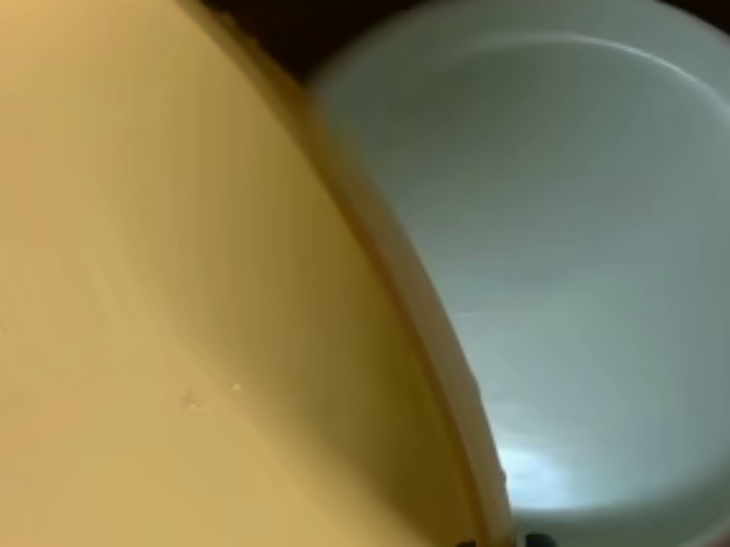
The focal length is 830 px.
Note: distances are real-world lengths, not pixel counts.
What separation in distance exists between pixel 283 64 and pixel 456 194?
0.231ft

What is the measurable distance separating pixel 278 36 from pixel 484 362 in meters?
0.124

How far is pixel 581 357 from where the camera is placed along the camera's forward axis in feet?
0.848

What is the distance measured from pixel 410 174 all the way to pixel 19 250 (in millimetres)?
137

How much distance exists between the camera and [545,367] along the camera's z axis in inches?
10.33

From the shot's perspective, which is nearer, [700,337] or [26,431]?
[26,431]

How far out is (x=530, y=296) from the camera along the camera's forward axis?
26.1cm

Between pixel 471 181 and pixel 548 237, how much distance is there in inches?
1.18

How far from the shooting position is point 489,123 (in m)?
0.256

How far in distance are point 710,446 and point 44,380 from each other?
7.73 inches

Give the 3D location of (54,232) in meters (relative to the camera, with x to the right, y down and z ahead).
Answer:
(-0.052, -0.007, 0.150)

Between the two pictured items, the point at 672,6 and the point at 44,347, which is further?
the point at 672,6

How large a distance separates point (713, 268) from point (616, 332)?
36 mm

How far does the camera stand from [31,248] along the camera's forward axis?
15.3 cm

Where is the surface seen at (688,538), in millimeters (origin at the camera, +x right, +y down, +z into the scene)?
(105, 86, 255)

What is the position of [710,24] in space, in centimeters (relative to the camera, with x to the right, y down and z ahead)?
(10.5, -7.6, 24.1)

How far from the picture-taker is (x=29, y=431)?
161 mm

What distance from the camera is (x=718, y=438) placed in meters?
0.251

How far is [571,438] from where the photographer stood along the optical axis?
0.860 ft

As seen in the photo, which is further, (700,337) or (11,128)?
(700,337)

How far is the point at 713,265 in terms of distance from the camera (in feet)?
0.800
